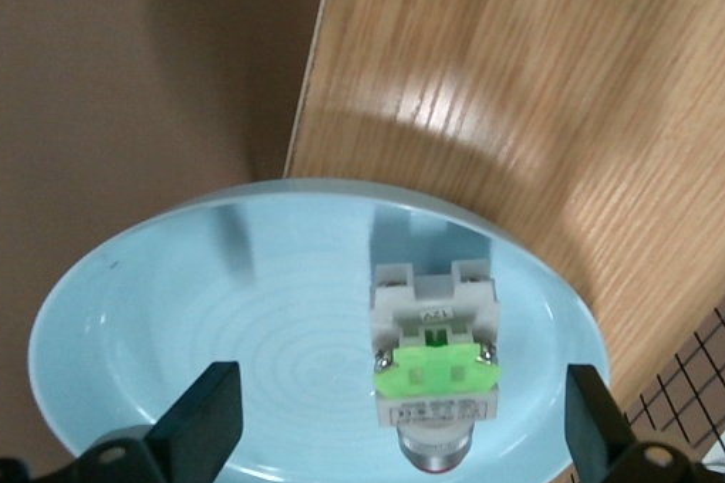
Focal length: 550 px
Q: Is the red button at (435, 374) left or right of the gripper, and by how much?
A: Right: 1.0 centimeters.
